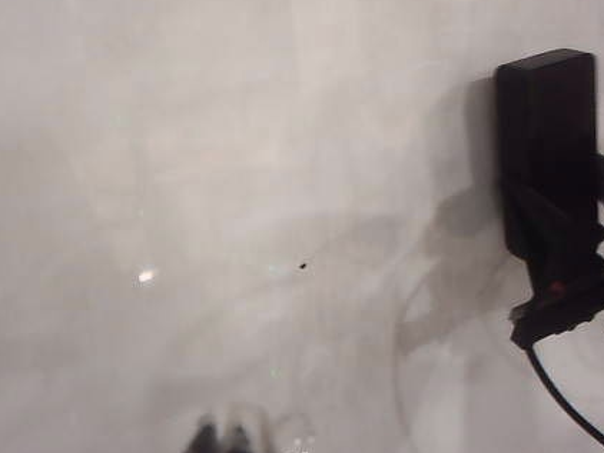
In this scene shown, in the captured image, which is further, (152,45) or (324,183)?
(324,183)

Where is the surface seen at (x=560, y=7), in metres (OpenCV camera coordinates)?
(0.167, -0.142, 0.419)

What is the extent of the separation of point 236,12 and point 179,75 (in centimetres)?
4.1

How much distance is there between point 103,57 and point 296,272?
0.156m

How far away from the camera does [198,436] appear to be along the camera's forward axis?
355 millimetres

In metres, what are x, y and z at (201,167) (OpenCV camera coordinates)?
(-0.049, -0.028, 0.311)

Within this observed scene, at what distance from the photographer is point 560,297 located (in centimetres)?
33.2

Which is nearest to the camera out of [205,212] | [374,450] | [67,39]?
[67,39]

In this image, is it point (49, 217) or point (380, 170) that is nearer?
point (49, 217)

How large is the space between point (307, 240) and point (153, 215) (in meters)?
0.092

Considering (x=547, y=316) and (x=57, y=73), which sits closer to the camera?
(x=57, y=73)

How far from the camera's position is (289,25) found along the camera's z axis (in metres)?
0.316

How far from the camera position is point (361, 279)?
389 mm

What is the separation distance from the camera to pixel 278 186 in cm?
33.9

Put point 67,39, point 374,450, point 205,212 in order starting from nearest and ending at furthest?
point 67,39 < point 205,212 < point 374,450

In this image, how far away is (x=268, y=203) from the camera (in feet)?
1.111

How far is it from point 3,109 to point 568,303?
278mm

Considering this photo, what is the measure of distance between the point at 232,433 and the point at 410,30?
0.244 metres

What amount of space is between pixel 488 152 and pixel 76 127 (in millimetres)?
261

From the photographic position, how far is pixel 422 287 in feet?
1.374

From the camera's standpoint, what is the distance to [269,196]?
338 millimetres

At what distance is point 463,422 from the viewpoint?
47.7cm

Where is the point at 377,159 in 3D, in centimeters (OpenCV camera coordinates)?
(4.3, -3.8, 37.0)
